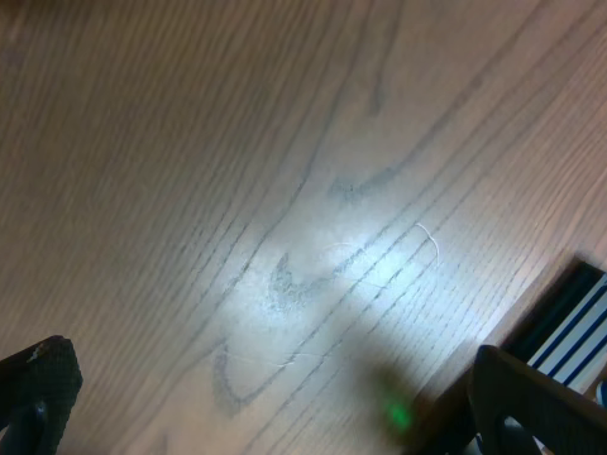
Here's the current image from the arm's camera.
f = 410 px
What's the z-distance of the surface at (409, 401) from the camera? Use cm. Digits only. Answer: 32.7
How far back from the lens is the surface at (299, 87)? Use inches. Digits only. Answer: 8.8
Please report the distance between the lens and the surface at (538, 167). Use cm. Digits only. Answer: 28.3
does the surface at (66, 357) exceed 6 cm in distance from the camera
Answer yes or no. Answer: Yes
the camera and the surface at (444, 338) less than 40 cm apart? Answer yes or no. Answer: Yes
